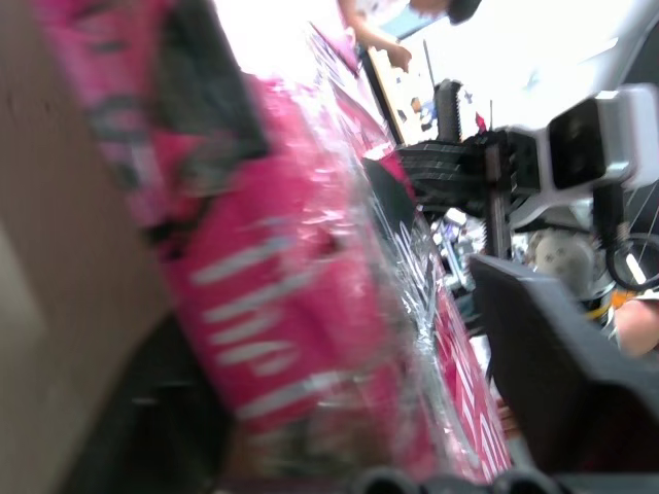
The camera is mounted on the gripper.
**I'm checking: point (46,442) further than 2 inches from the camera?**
yes

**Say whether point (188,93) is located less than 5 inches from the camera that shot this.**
yes

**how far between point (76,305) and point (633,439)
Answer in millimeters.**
99 millimeters

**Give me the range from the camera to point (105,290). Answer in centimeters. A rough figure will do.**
8 centimeters

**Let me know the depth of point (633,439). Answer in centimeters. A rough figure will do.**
6 centimeters

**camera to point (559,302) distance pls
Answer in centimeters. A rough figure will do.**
8 centimeters

